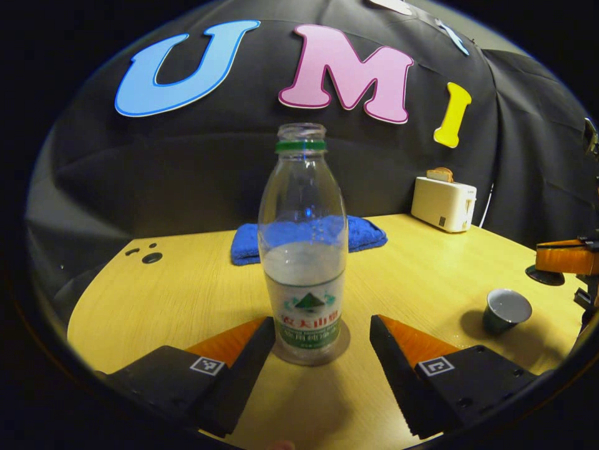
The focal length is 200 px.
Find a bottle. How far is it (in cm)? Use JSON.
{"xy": [302, 224], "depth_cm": 10.8}
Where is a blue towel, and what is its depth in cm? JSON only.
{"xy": [366, 236], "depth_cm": 41.9}
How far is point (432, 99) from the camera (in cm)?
42.7
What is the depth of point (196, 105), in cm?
28.2
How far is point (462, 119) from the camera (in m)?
0.479
